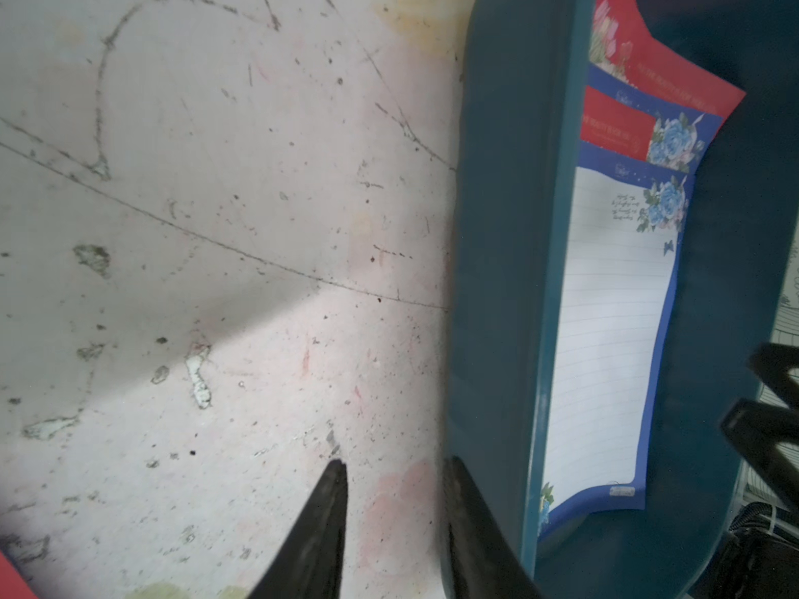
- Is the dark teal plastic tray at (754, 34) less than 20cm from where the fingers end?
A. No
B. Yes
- A. No
